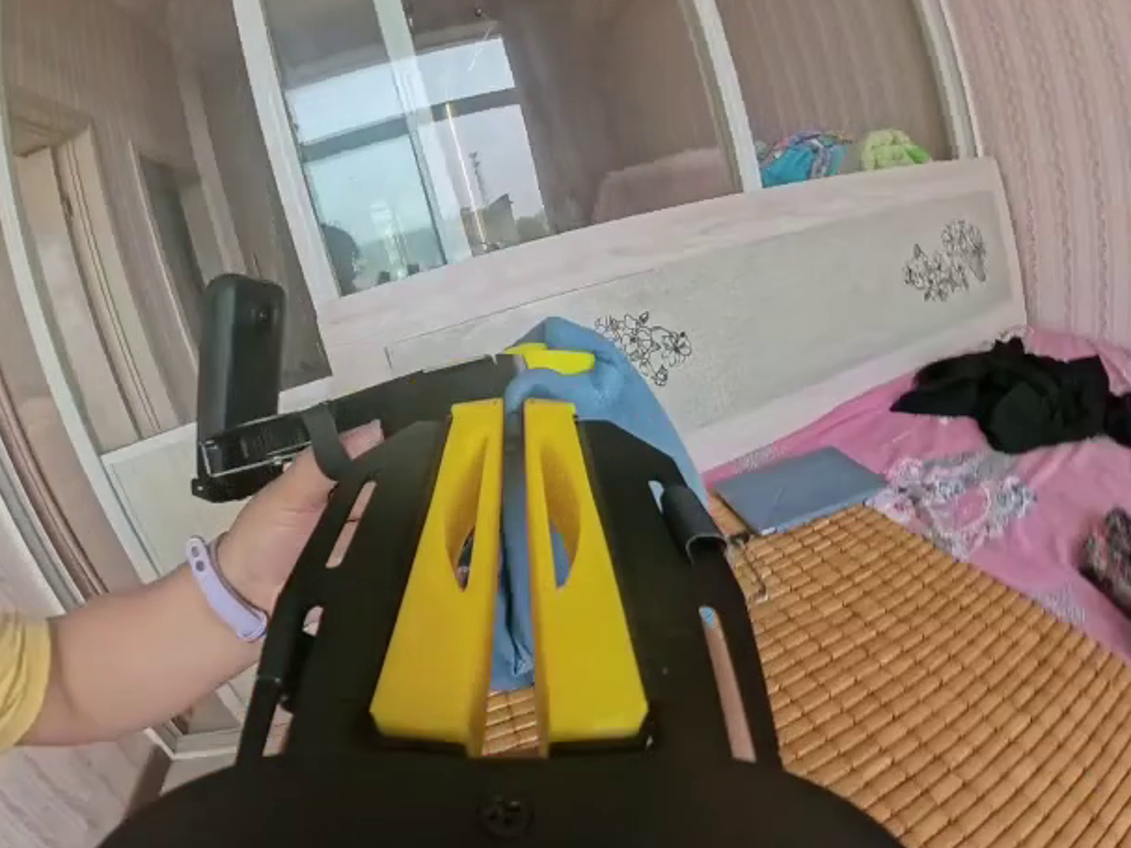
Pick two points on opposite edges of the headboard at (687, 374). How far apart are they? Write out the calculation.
Physical size ~ 52.2 cm
Endpoints: (651, 212), (709, 467)
Apparent size = sqrt((709 - 651)**2 + (467 - 212)**2) = 262 px
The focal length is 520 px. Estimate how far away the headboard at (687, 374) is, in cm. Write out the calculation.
Depth = focal length * physical size / apparent size = 520 * 52.2 / 262 = 103.6 cm
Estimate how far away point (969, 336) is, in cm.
108.9
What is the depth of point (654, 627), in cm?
6.8
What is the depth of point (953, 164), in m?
1.027
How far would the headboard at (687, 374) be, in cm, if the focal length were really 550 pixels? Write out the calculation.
Depth = focal length * physical size / apparent size = 550 * 52.2 / 262 = 109.6 cm
